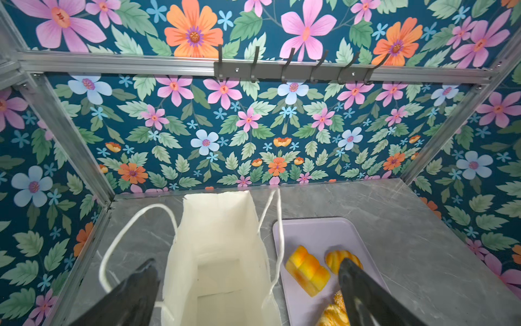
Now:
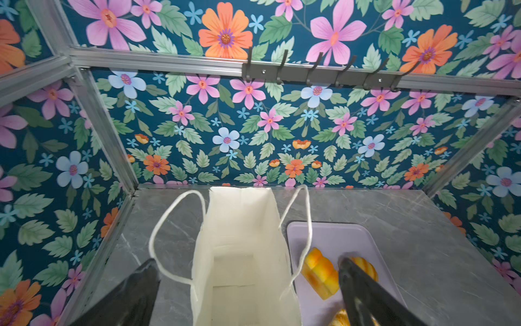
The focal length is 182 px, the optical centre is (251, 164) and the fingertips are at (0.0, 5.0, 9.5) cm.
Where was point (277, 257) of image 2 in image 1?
[258, 262]
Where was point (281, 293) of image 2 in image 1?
[263, 301]
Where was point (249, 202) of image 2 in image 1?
[228, 207]
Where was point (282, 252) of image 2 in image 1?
[261, 256]
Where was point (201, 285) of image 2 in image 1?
[180, 301]
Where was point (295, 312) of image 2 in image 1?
[276, 319]
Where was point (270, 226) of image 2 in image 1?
[250, 230]
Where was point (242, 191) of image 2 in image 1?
[219, 197]
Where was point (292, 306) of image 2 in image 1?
[273, 313]
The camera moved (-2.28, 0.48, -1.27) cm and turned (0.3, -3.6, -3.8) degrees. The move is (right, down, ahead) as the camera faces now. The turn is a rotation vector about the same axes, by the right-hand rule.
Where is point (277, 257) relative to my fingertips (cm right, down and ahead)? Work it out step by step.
Same point in image 1: (258, 262)
Lens distortion: small
With the camera's turn undone = (258, 262) rotated by (-0.3, 3.6, 3.8) degrees = (263, 264)
Disparity in x = 263 − 277 = -14 px
Pixels from centre = 263 − 251 = 12 px
Depth = (focal length × move right − pixels from centre × move ahead) ÷ disparity = (182 × (-2.28) − 12 × (-1.27)) ÷ (-14) = (-414.96 − (-15.24)) ÷ (-14) = -399.72 ÷ (-14) = 28.6 cm
Right of the camera ≈ 4.1 cm
Down from the camera ≈ 13.7 cm
Offset = (right, down, depth) − fingertips = (4.1, 13.7, 28.6) − (0.0, 5.0, 9.5) = (4.1, 8.7, 19.1) cm
Between the fingers? no
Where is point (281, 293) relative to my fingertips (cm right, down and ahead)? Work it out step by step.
Same point in image 1: (263, 301)
Lens distortion: small
With the camera's turn undone = (263, 301) rotated by (-0.3, 3.6, 3.8) degrees = (265, 304)
Disparity in x = 265 − 281 = -16 px
Pixels from centre = 265 − 251 = 14 px
Depth = (focal length × move right − pixels from centre × move ahead) ÷ disparity = (182 × (-2.28) − 14 × (-1.27)) ÷ (-16) = (-414.96 − (-17.78)) ÷ (-16) = -397.18 ÷ (-16) = 24.8 cm
Right of the camera ≈ 4.1 cm
Down from the camera ≈ 16.5 cm
Offset = (right, down, depth) − fingertips = (4.1, 16.5, 24.8) − (0.0, 5.0, 9.5) = (4.1, 11.5, 15.3) cm
Between the fingers? no
